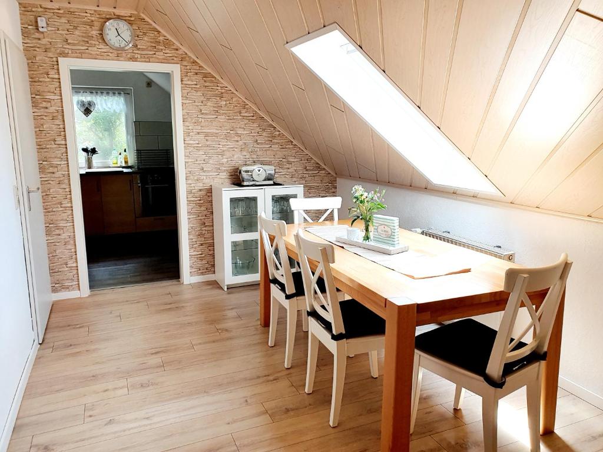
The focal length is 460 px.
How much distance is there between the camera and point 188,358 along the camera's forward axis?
287cm

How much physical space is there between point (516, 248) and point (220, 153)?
8.85 ft

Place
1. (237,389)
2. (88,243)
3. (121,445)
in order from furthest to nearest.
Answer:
(88,243) → (237,389) → (121,445)

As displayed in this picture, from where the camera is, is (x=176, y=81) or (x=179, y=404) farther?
(x=176, y=81)

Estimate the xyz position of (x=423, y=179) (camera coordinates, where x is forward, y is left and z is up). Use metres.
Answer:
(3.39, -0.90, 0.35)

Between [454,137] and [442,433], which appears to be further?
[454,137]

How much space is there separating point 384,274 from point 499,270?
1.82ft

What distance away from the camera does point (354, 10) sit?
2129mm

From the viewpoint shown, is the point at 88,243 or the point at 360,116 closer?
the point at 360,116

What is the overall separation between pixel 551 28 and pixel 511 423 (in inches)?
68.9

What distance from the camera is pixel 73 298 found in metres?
3.97

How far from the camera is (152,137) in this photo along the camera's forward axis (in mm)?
6746

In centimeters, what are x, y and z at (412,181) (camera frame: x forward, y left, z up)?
(356, -86, 35)

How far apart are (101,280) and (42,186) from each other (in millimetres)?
1130

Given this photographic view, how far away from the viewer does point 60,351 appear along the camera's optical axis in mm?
2979

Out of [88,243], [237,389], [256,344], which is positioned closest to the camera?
[237,389]

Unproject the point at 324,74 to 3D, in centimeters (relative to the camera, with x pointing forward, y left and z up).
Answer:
(301, -15, 99)

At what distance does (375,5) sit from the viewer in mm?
2012

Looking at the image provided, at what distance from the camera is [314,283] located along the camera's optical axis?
7.34 ft

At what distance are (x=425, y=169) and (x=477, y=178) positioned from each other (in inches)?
14.4

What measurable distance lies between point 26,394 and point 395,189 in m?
2.95

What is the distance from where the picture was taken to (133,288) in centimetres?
422

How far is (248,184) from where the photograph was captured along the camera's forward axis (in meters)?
4.16
